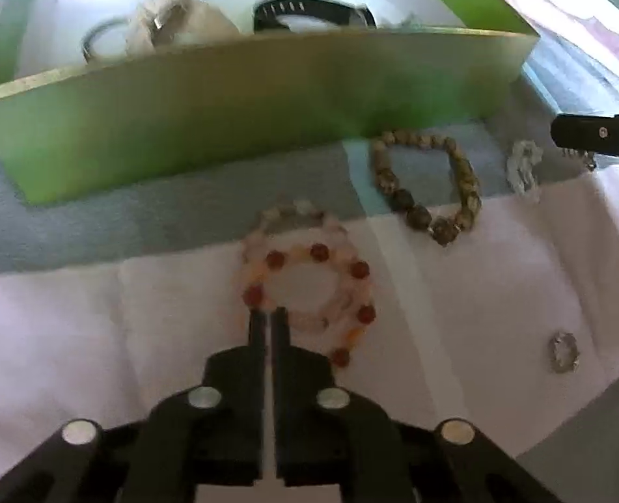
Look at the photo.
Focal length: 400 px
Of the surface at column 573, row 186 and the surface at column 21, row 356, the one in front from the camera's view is the surface at column 21, row 356.
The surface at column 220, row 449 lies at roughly 7 centimetres from the camera.
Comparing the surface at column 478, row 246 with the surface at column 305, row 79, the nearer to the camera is the surface at column 305, row 79.
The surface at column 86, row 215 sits 16 centimetres from the camera.
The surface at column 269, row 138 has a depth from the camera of 18 centimetres.
